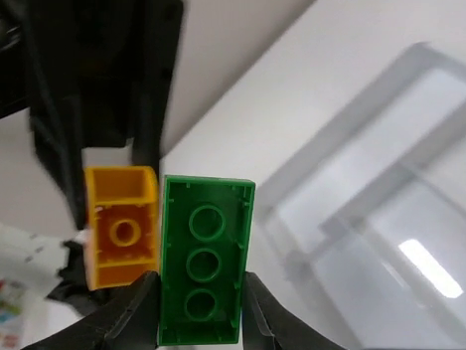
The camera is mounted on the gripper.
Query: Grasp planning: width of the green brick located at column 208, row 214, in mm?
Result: 30 millimetres
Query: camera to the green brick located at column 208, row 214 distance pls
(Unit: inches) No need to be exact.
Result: 6 inches
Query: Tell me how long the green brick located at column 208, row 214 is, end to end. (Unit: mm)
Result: 62 millimetres
